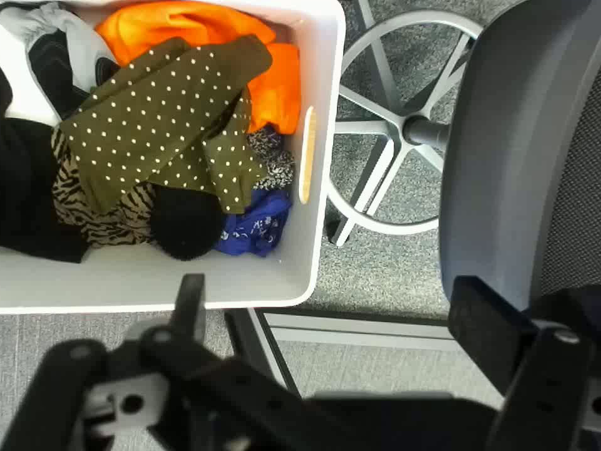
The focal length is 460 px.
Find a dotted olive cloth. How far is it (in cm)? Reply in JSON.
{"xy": [158, 126], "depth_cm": 44.5}
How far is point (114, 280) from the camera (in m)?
0.488
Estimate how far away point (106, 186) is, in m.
0.464
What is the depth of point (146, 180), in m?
0.467
